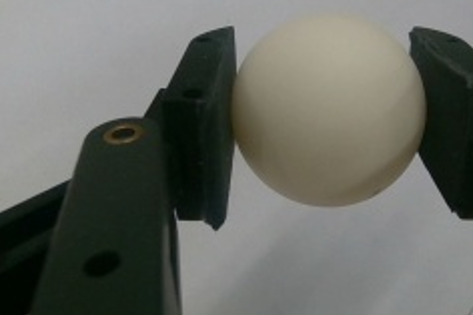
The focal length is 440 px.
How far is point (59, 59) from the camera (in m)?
0.196
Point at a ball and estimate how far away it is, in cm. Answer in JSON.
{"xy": [361, 101], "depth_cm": 9.2}
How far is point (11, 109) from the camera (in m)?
0.180
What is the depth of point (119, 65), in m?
0.197
